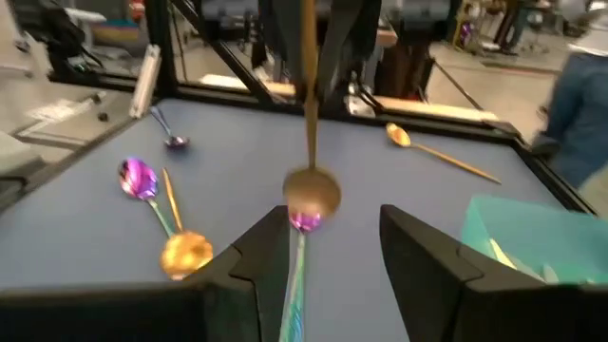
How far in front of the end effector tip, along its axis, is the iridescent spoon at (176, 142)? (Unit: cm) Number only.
37.9

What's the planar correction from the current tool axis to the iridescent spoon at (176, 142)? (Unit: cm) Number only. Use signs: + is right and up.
[-21.4, -7.6]

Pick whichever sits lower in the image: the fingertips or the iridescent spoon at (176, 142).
the fingertips

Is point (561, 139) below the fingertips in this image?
no

